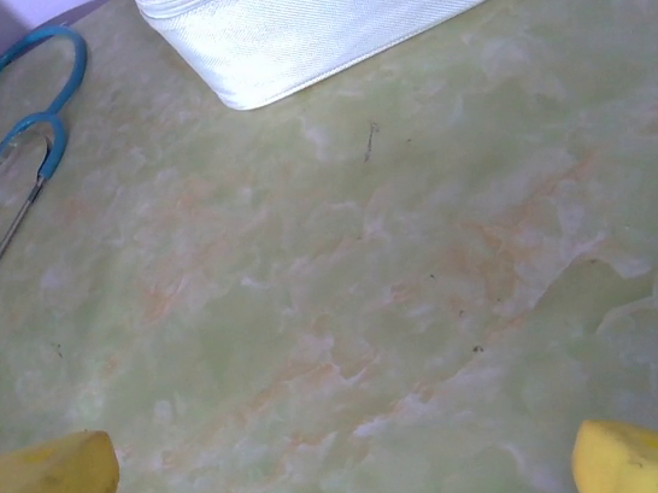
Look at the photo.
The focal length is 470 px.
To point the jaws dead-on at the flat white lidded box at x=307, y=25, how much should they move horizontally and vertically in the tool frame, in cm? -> 1.7 cm to the left, then 8.5 cm up.
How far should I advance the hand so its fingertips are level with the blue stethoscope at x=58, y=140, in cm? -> 34.3 cm.
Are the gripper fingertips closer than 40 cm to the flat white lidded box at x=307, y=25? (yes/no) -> Yes.
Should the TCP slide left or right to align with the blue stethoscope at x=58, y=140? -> Left.
